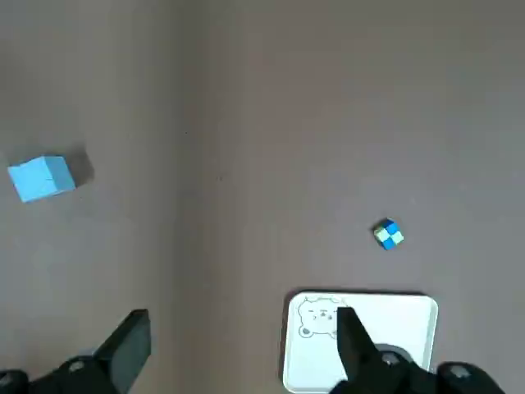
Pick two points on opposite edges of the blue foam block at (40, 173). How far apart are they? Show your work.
Physical size ≈ 6.4 cm
Edge pixels: (36, 158), (47, 196)
Size in the image = √((47 − 36)² + (196 − 158)²) = 40 px
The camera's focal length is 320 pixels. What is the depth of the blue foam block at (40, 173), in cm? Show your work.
Distance = focal length × physical size / size in the image = 320 × 6.4 / 40 = 51.2 cm
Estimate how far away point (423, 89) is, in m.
0.579
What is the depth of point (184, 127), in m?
0.565
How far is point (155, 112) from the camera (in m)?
0.558
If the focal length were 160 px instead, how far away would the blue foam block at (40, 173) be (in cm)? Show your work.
Distance = focal length × physical size / size in the image = 160 × 6.4 / 40 = 25.6 cm
